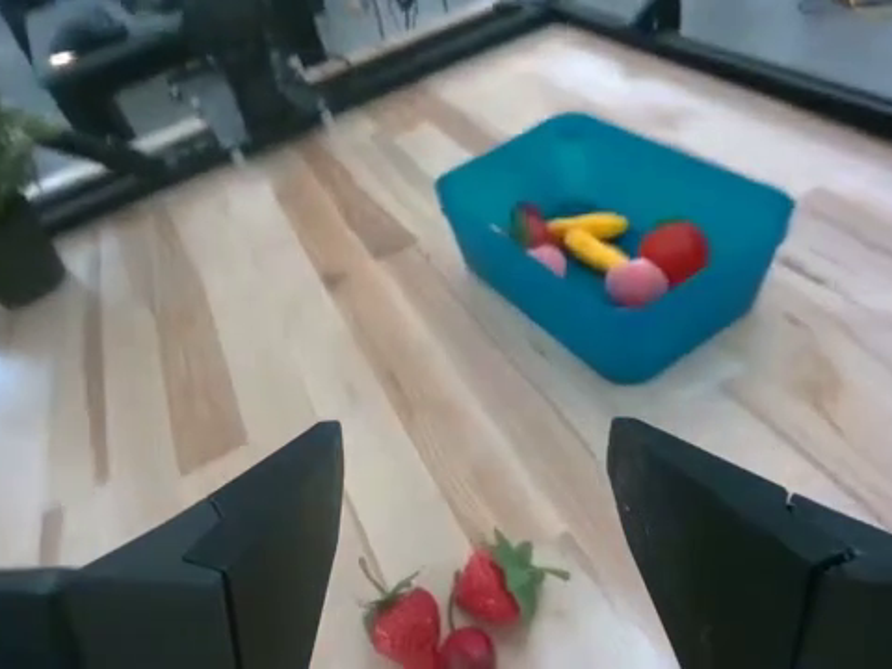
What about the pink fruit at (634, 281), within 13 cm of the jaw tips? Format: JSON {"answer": false}
